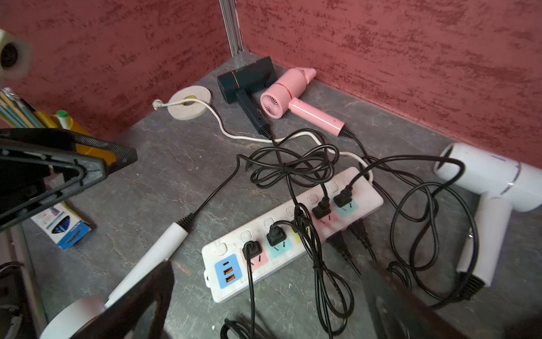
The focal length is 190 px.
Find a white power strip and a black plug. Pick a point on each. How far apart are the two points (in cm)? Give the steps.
White power strip: pixel (224, 273), depth ~ 28.2 cm
Black plug: pixel (343, 198), depth ~ 30.8 cm
Difference across the image ~ 21.1 cm
Depth difference = 30.8 - 28.2 = 2.6 cm
Total distance = sqrt(difference across the image**2 + depth difference**2) = sqrt(21.1**2 + 2.6**2) = 21.3 cm
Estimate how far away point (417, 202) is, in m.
0.338
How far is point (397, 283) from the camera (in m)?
0.075
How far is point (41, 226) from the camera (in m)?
0.363
